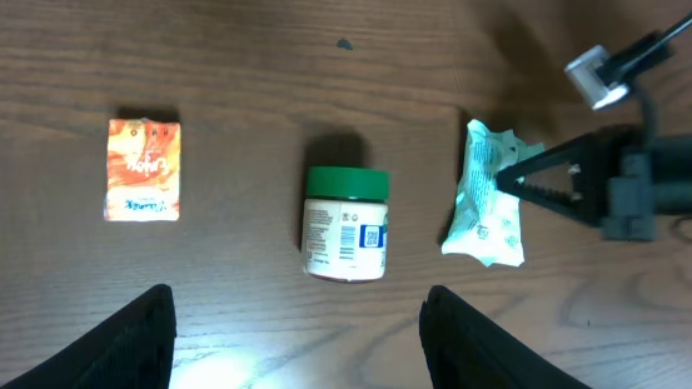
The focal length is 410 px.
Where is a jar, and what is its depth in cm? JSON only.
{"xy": [344, 228], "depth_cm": 29.7}
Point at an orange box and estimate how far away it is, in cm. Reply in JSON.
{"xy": [144, 145], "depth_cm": 29.9}
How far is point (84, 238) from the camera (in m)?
0.31
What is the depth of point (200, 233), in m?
0.33
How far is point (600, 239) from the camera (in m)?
0.44
